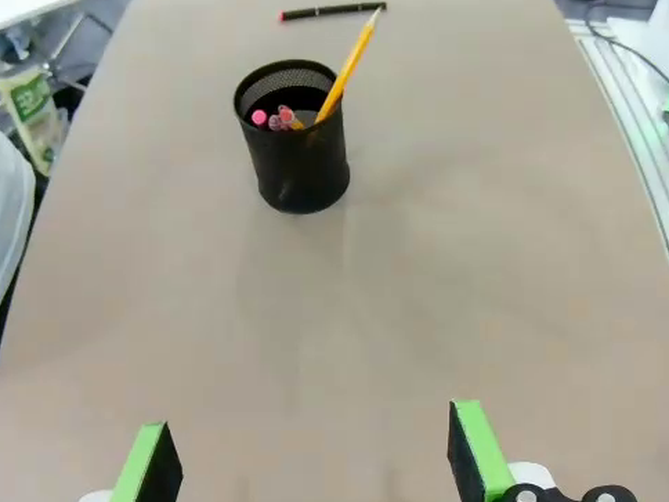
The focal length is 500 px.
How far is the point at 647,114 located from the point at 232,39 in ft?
1.992

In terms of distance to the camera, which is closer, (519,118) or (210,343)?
(210,343)

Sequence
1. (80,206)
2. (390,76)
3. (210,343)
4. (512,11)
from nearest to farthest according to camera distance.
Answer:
(210,343) < (80,206) < (390,76) < (512,11)

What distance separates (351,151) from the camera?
457mm

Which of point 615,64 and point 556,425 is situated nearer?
point 556,425

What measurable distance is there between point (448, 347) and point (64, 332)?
12.51 inches

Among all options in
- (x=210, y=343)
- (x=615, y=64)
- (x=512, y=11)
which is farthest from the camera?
(x=615, y=64)

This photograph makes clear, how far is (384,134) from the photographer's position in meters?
0.465

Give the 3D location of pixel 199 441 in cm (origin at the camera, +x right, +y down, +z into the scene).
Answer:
(-9.6, 13.6, 33.3)

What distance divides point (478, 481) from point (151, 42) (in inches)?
25.32

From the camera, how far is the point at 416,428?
1.077ft

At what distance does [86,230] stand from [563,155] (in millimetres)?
459

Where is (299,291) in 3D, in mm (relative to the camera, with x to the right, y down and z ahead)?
(-27, 31, 389)

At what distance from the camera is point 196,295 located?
394 mm

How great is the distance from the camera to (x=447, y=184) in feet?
1.413

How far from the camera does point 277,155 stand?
1.189 feet

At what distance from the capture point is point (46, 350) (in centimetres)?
37.7

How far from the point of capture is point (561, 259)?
0.385 meters

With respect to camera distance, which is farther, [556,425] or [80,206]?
[80,206]

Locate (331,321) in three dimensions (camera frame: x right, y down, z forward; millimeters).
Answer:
(-2, 53, 374)

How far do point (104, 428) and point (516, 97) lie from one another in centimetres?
49.0

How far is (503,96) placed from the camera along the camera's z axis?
1.585 feet

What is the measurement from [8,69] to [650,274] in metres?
3.001
